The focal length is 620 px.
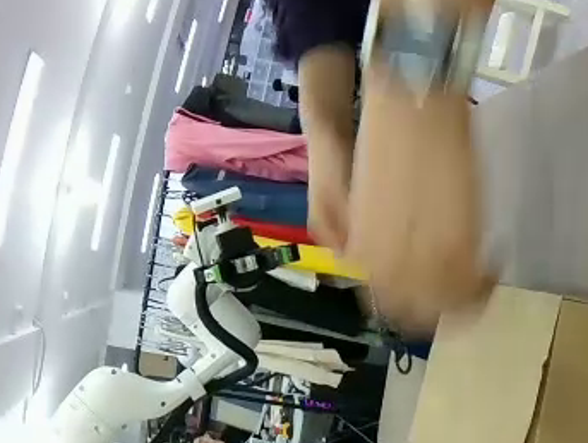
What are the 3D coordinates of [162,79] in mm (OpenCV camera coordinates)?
(-1366, -1451, 6181)

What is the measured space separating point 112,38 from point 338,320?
3.696 metres

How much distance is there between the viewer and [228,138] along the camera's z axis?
7.220 feet

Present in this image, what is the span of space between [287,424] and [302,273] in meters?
1.446

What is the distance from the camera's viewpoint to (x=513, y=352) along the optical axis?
1.457 feet

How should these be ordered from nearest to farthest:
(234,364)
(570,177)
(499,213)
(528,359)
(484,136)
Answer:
1. (528,359)
2. (570,177)
3. (499,213)
4. (484,136)
5. (234,364)

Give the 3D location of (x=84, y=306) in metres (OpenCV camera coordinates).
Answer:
(-1.954, 0.736, 5.521)

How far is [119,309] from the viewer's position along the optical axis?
6382 millimetres

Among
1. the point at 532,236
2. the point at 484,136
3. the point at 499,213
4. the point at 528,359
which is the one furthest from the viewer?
the point at 484,136

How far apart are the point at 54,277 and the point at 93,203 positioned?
89.2 centimetres

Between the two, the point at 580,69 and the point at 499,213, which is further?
the point at 499,213

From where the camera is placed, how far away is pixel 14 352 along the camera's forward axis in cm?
383.7

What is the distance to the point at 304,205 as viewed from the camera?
2.072 m

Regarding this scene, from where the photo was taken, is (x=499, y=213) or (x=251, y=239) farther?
(x=251, y=239)

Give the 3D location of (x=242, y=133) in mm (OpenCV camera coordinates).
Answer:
(-188, -317, 2216)

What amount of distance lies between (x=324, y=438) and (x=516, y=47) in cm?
236.2

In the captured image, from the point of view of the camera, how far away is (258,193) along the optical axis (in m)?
2.103

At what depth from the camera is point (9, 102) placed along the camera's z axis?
10.515 ft

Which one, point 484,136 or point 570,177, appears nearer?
point 570,177

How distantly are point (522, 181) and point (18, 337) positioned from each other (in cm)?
392.0

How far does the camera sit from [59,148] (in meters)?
4.208

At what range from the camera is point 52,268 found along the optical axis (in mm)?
4485

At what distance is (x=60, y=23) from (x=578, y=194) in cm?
384.4
